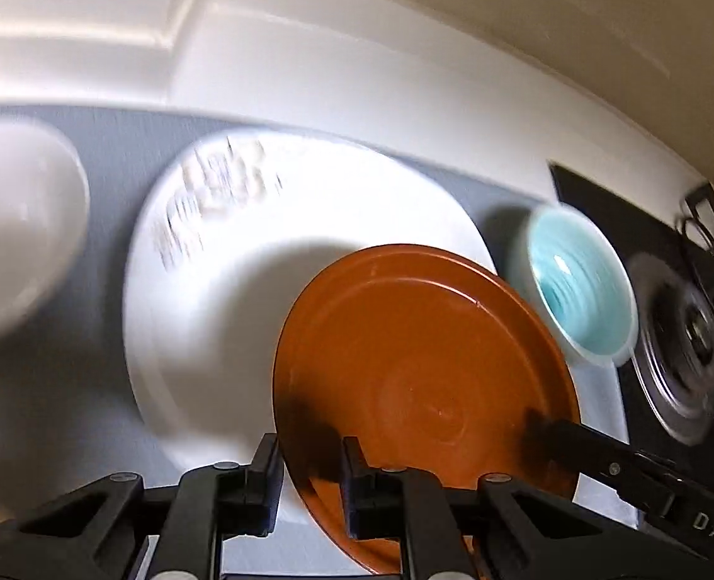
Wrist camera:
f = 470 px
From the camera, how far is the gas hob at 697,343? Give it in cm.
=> 41
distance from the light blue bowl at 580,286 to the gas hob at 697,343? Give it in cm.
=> 18
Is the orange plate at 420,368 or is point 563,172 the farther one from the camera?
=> point 563,172
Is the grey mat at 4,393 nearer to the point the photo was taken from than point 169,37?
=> yes
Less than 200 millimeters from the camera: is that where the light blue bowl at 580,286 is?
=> no
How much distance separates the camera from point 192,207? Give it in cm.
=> 26
